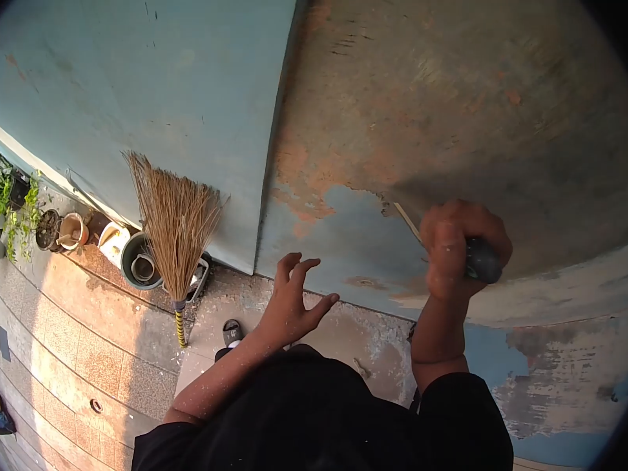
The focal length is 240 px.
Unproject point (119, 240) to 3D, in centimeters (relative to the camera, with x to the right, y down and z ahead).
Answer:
(-127.4, 2.8, 121.4)

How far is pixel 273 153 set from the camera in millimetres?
318

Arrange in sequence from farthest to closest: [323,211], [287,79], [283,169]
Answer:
[323,211]
[283,169]
[287,79]

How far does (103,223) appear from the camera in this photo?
4.033ft

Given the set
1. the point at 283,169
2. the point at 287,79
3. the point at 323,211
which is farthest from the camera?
the point at 323,211

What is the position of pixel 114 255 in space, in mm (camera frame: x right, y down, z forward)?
(-1314, 132, 1188)

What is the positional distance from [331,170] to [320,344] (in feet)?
4.468

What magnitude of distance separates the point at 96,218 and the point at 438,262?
76.95 inches

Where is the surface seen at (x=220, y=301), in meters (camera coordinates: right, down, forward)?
(-0.556, 0.393, 1.328)

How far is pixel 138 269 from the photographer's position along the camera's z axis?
44.00 inches

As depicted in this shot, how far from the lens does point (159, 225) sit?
0.552 metres

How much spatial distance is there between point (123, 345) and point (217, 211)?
4.547 feet

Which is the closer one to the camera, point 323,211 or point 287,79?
point 287,79

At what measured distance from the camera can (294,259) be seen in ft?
1.405

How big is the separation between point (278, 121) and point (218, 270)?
1.290m

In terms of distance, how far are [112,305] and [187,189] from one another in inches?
52.23

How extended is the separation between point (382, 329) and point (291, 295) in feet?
4.759

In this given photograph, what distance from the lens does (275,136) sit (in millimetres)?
285

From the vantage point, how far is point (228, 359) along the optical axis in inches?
13.00

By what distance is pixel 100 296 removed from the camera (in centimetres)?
108.1

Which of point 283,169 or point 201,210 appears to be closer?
point 283,169

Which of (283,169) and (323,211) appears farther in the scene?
(323,211)

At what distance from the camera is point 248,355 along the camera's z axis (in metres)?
0.329
